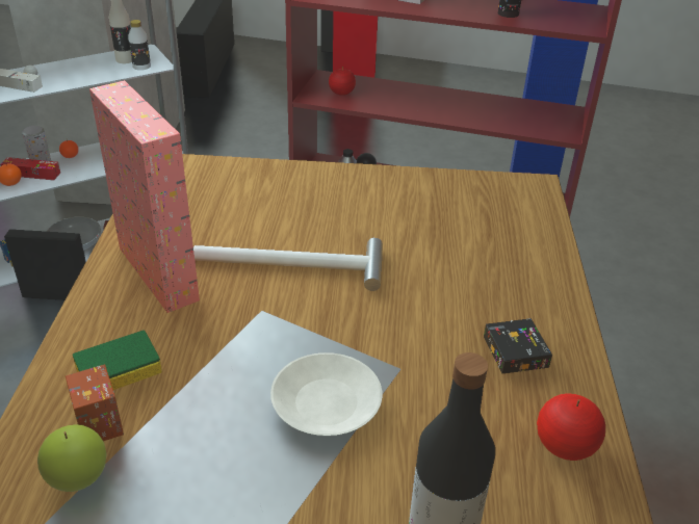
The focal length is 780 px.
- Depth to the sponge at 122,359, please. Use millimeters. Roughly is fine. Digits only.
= 1082
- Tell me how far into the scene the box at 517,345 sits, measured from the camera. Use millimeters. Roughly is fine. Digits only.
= 1129
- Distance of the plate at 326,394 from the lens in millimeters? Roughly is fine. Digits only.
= 1075
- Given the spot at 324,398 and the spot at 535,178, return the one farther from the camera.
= spot at 535,178
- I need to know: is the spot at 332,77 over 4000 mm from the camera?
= no
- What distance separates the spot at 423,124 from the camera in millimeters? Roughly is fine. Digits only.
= 2200
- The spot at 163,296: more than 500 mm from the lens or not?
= yes
